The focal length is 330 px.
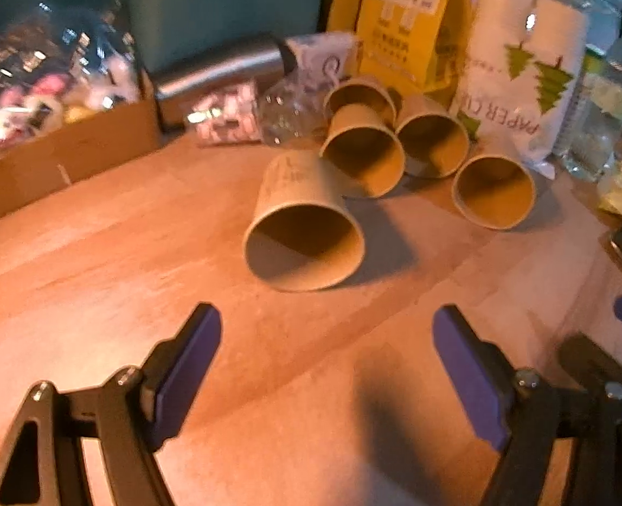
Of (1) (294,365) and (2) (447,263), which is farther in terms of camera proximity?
(2) (447,263)

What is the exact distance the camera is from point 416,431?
16.4cm

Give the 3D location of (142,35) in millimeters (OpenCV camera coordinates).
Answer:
(-193, -238, 279)

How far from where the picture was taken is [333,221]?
240 millimetres

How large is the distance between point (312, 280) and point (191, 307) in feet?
0.275

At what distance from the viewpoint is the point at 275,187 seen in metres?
0.194

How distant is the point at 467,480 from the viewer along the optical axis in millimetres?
142

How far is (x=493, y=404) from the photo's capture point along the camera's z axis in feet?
0.221

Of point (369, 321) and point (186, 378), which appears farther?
point (369, 321)

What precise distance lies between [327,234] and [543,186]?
0.281 m

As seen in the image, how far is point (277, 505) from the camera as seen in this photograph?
0.135 metres

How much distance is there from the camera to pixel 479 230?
0.884 ft

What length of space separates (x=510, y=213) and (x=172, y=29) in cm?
39.9

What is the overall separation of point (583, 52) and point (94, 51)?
0.542m

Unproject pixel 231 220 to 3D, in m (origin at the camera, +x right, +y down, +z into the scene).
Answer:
(-0.064, -0.025, 0.259)

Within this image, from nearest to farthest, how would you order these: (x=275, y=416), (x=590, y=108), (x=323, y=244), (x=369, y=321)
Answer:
(x=275, y=416), (x=369, y=321), (x=323, y=244), (x=590, y=108)

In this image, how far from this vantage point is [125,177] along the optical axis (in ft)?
0.937

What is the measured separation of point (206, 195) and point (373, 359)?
191 millimetres

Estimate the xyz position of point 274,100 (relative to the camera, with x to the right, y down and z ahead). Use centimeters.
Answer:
(-3.6, -14.3, 29.1)

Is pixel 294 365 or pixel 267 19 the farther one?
pixel 267 19

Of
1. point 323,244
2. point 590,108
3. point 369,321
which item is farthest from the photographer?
point 590,108

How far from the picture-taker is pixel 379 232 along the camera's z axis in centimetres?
26.2

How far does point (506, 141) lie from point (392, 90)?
18.7 centimetres
